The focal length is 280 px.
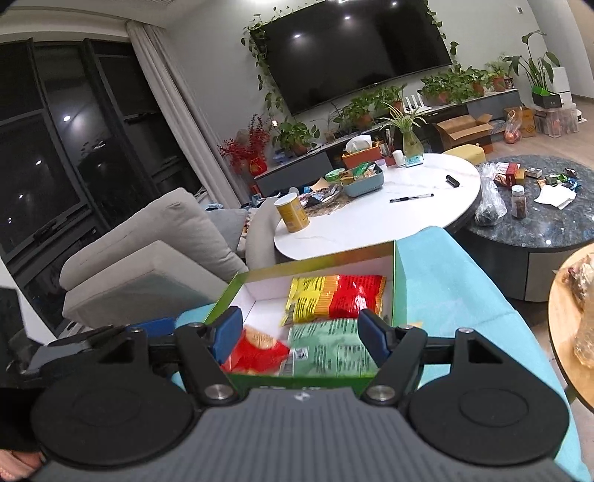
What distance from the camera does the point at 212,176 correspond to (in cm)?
221.9

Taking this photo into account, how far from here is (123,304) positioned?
579 mm

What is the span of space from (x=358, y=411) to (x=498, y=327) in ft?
0.922

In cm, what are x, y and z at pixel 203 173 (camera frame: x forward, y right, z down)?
(218.0, -82.0, -62.1)

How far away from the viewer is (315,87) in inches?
82.25

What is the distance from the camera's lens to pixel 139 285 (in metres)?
0.517

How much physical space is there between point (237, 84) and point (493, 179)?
2.223 m

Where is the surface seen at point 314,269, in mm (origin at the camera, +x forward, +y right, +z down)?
(414, 21, 34)

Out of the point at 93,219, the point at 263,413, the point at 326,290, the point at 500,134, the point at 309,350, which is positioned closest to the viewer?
the point at 263,413

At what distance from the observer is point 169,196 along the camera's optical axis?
0.586 metres

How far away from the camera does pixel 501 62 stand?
164.3 centimetres

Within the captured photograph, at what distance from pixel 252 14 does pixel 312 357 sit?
2683 mm

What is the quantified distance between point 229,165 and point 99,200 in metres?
1.301

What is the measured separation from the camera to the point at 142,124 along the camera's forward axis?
181.1 centimetres

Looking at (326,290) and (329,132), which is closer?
(326,290)

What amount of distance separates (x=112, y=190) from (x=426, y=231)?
176.2 centimetres

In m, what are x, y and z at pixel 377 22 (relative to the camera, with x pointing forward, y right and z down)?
(1.709, 0.656, -1.927)

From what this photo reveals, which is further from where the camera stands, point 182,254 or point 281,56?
point 281,56

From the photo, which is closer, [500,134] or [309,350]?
[309,350]

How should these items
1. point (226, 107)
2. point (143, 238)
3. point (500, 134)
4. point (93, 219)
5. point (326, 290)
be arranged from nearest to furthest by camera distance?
point (326, 290)
point (143, 238)
point (93, 219)
point (500, 134)
point (226, 107)

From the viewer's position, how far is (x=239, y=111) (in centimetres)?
225.6

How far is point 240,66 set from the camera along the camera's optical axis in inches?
80.40

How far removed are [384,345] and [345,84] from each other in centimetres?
245.1
